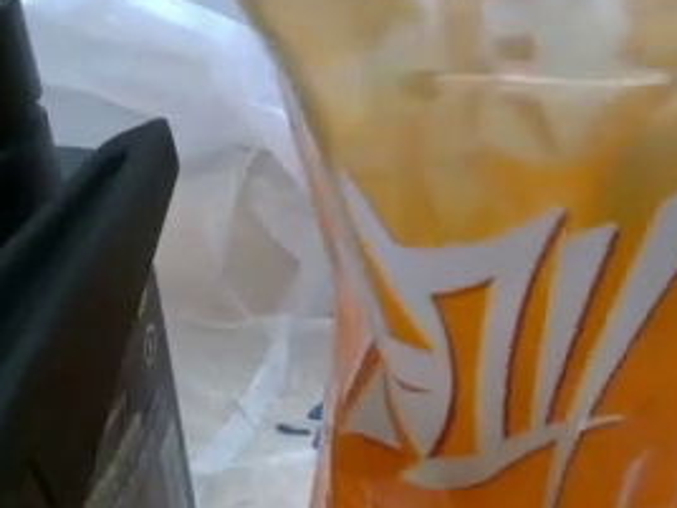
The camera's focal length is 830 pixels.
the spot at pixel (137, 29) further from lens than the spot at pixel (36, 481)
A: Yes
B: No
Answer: A
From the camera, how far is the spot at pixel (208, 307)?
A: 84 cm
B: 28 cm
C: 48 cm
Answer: B
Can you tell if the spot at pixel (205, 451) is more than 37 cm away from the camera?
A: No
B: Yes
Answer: A
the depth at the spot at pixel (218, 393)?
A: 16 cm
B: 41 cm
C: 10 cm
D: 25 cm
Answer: D
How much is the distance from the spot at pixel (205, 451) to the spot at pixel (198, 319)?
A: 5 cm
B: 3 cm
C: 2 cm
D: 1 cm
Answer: A
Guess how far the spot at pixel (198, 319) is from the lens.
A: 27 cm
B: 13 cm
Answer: A
